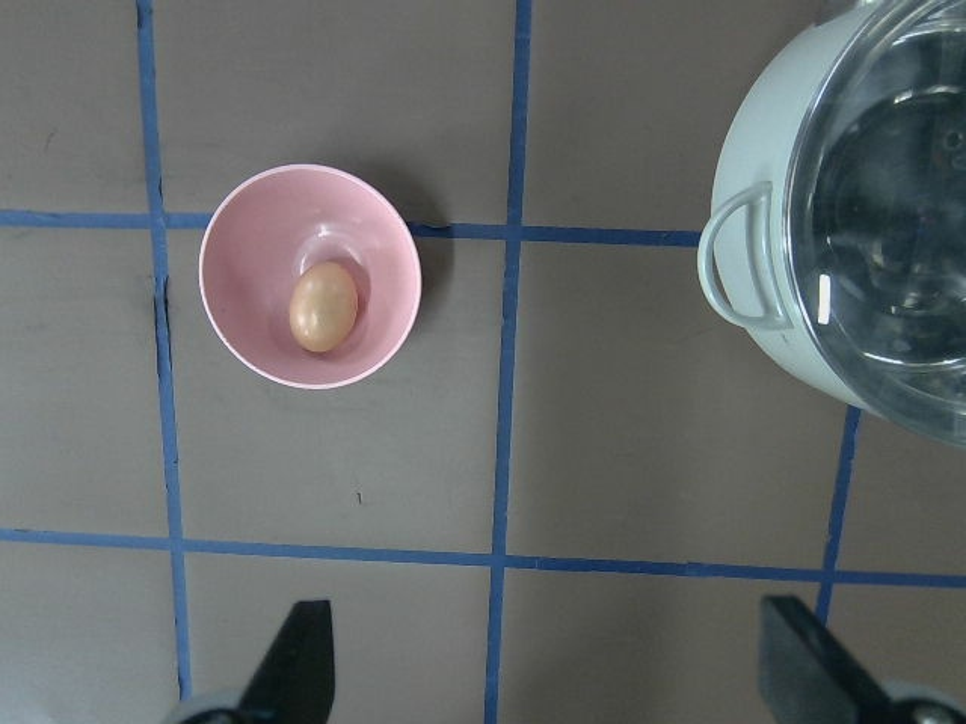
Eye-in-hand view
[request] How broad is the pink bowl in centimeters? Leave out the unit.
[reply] 13.2
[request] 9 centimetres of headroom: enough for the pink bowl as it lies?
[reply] Yep
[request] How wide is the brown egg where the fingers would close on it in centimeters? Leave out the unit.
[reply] 4.2
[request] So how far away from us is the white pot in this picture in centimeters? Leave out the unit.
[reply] 37.5
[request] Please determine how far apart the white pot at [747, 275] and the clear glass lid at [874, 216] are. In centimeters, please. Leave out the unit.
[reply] 10.8
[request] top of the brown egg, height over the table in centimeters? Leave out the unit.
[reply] 3.5
